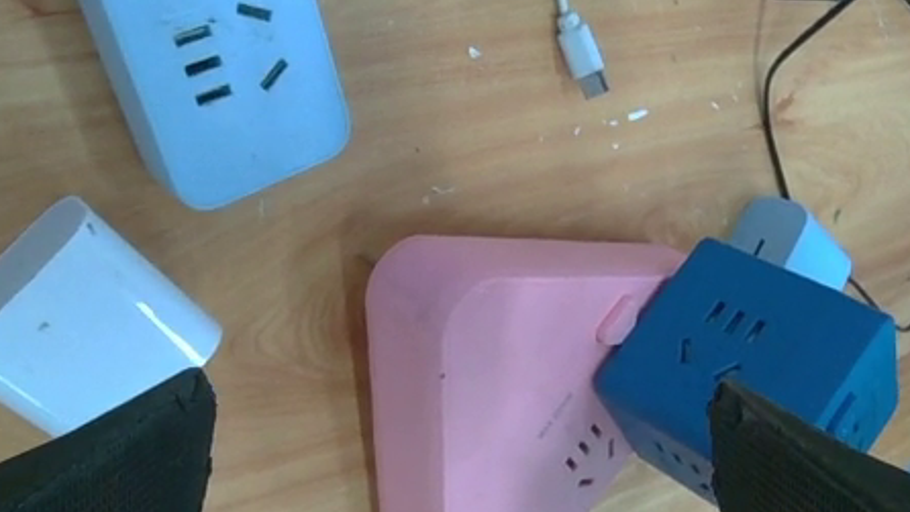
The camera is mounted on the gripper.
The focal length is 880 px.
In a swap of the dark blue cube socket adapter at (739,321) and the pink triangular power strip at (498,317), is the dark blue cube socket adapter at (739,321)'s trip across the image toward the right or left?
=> left
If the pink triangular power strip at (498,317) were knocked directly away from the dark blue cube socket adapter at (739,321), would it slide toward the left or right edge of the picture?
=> left
